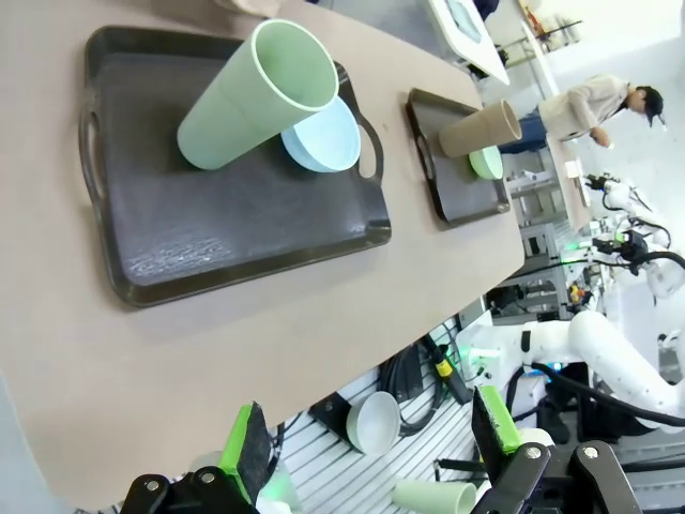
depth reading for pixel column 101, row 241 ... 278 mm
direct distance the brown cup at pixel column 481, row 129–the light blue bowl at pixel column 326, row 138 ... 398 mm
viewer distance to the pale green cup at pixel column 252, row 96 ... 267 mm
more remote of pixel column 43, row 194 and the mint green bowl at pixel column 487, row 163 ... the mint green bowl at pixel column 487, row 163
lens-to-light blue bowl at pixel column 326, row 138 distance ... 454 mm
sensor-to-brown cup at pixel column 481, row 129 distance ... 701 mm
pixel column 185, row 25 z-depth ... 382 mm
